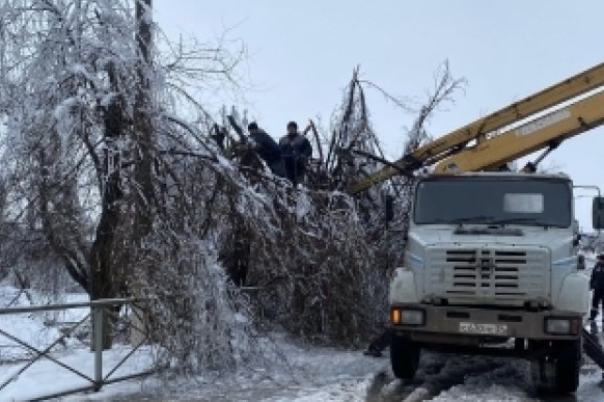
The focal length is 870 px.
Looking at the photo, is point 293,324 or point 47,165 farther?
point 293,324

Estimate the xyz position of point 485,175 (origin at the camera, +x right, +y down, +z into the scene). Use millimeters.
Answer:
(2406, -341, 11380)

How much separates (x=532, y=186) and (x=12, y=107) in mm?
6709

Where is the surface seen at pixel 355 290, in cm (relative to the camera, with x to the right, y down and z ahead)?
(84, 141, 1371)

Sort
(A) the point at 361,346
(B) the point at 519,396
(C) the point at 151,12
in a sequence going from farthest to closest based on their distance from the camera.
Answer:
(A) the point at 361,346 → (C) the point at 151,12 → (B) the point at 519,396

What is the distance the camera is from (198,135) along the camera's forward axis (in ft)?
39.7

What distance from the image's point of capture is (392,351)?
35.5 ft

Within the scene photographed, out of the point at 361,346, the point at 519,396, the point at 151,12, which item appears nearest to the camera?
the point at 519,396

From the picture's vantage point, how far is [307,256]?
13107 mm

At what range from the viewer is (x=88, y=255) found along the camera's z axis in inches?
481

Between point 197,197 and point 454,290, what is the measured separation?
12.3 ft

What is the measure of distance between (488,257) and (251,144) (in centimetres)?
481

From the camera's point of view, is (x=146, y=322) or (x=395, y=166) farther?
(x=395, y=166)

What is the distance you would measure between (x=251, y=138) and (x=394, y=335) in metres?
4.46

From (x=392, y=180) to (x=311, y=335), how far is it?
387 centimetres

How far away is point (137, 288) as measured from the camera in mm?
10520

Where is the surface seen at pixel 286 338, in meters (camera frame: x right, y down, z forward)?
(-0.23, 2.12, 13.50)

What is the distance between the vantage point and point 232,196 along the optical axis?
1212 cm

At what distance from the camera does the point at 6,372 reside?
1014 cm

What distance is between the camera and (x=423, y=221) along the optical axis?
11420 millimetres

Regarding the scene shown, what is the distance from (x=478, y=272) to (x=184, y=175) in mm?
4199

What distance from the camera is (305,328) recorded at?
13561 millimetres

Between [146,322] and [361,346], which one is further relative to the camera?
[361,346]
